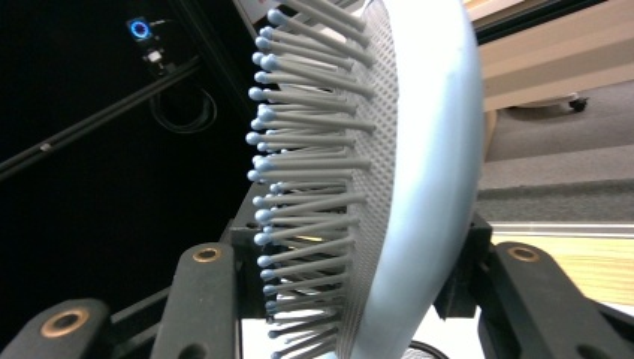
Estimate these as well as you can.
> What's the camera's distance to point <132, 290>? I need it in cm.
~120cm
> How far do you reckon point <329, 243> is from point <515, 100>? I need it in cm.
~138cm
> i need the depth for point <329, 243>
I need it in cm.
~8cm
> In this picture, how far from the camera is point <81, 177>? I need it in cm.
~110cm
